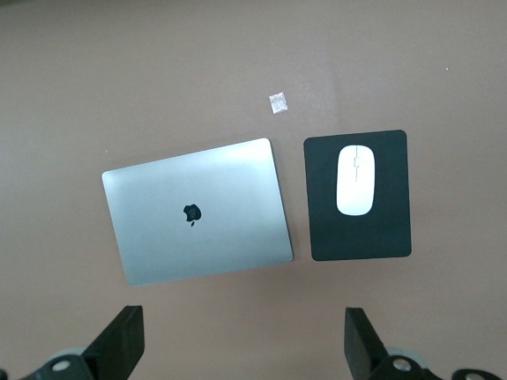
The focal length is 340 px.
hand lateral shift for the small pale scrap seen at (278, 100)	right by 2.9 cm
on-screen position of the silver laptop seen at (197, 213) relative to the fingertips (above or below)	above
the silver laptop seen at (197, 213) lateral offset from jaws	left by 10.6 cm
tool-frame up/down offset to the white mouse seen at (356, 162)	up by 6.6 cm
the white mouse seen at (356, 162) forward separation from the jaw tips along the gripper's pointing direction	39.5 cm
